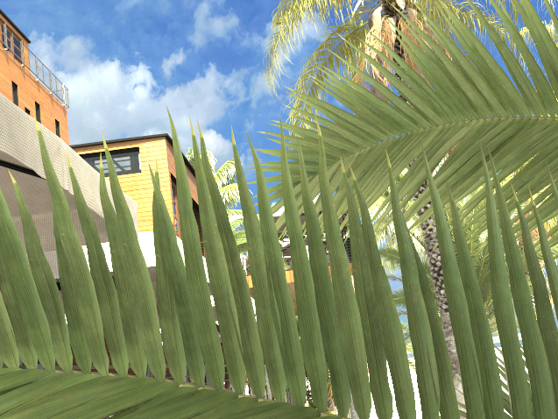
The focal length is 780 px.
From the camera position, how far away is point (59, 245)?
2.63 ft

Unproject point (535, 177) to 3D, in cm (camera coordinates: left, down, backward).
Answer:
(-46, -6, -137)

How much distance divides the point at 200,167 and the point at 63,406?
0.91 feet

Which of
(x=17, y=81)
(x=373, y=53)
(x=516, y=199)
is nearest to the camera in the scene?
(x=516, y=199)

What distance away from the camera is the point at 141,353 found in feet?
2.21

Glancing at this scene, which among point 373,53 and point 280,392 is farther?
point 373,53

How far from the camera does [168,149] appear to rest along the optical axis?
20150mm

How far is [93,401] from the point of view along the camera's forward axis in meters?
0.61

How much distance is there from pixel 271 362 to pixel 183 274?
137 mm

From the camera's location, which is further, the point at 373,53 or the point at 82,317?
the point at 373,53

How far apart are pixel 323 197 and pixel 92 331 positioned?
0.24 metres

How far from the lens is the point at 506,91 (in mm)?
1501

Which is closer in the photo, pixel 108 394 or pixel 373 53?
pixel 108 394

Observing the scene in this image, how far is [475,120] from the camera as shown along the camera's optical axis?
1.60m

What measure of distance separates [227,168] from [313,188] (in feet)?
141

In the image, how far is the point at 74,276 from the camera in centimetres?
72

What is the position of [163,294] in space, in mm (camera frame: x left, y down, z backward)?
(107, 78, -721)

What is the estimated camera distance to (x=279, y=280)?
2.24 ft

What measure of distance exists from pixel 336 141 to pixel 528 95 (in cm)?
56

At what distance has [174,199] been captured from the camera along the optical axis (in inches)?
826

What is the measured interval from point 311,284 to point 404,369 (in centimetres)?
11

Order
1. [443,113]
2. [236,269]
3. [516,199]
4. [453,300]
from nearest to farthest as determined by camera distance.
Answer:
[453,300] → [236,269] → [516,199] → [443,113]

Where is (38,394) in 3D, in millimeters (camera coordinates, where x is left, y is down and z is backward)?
(195, 151, -633)
